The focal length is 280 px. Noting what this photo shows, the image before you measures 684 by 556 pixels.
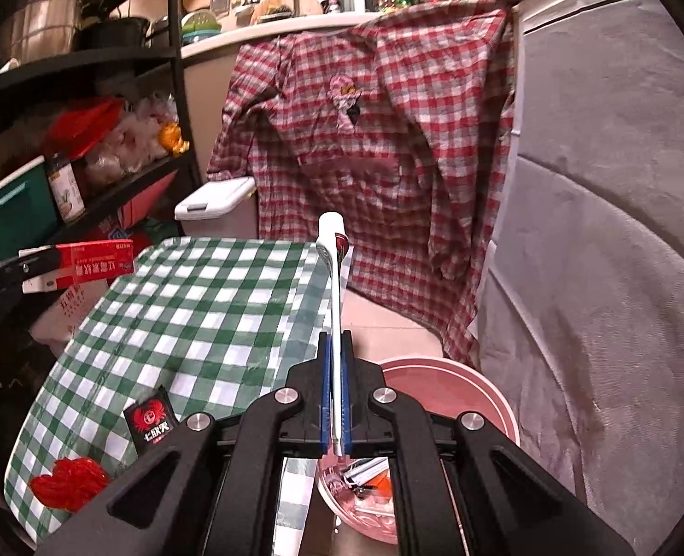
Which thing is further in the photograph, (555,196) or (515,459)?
(555,196)

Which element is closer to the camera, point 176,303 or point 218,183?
point 176,303

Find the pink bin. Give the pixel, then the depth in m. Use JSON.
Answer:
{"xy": [449, 385], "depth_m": 0.362}

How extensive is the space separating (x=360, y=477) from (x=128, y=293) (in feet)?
1.785

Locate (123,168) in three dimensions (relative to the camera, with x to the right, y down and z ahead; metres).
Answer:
(-0.598, -0.298, 0.562)

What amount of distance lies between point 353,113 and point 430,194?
277mm

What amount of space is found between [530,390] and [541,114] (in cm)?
34.6

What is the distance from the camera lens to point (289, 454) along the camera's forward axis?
0.215 feet

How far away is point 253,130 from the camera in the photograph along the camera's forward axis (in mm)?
717

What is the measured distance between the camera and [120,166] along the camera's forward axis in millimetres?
542

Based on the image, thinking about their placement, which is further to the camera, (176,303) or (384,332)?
(384,332)

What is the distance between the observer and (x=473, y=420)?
65mm

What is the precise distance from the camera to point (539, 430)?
0.234 metres

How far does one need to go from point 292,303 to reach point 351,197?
0.413 meters

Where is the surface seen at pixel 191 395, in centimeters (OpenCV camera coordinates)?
(-17.9, 14.2, 28.4)

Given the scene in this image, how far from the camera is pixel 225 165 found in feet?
2.605

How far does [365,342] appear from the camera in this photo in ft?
2.432

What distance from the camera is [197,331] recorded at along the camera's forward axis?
14.42 inches

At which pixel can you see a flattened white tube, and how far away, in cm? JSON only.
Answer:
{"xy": [334, 266], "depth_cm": 12.4}
